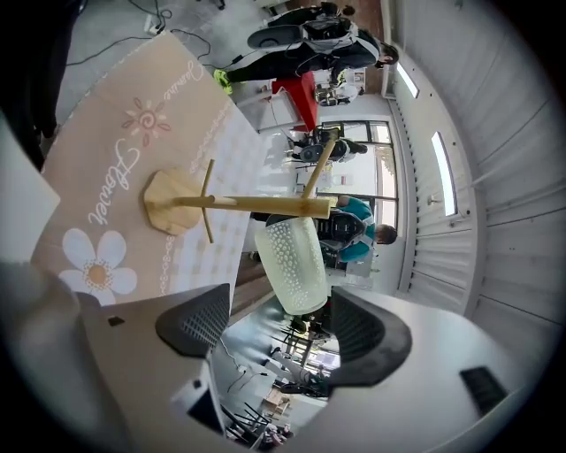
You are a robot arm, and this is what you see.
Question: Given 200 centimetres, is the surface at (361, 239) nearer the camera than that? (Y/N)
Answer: Y

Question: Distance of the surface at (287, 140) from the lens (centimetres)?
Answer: 259.7 centimetres

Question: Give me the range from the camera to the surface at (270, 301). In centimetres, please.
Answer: 203.1 centimetres

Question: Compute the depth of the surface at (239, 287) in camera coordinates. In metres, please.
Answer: 1.396 metres

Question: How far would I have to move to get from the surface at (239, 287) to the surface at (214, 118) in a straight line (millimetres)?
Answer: 1521 millimetres

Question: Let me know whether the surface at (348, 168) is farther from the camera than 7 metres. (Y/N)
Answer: N

